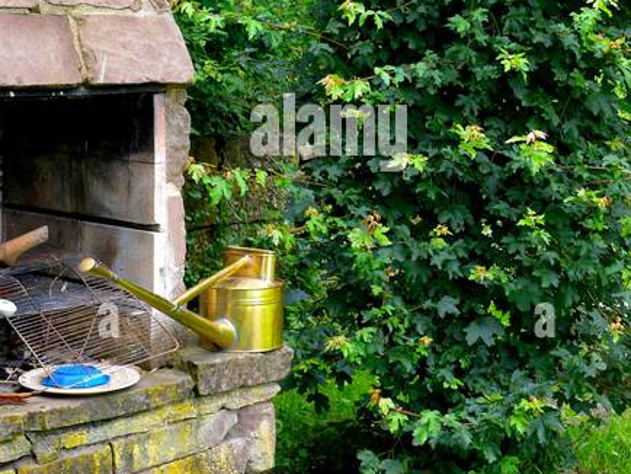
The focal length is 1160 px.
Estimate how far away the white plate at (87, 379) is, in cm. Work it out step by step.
Edges: (19, 381), (141, 377)
True span ≈ 39.3 cm
Span in pixels = √((141 − 19)² + (381 − 377)²) = 122 px
Depth = focal length × true span / span in pixels = 1160 × 39.3 / 122 = 373.7 cm
